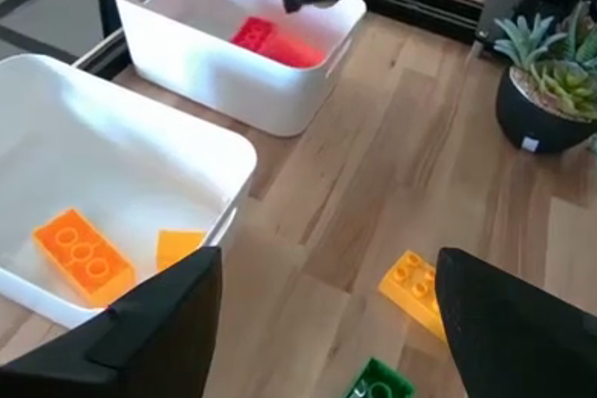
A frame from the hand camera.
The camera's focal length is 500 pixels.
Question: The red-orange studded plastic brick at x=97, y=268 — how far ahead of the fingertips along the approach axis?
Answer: 17.9 centimeters or so.

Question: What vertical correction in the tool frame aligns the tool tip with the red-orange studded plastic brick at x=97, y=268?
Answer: Move 10.0 centimeters down.

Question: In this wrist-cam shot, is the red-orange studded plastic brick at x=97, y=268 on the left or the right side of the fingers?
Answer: left

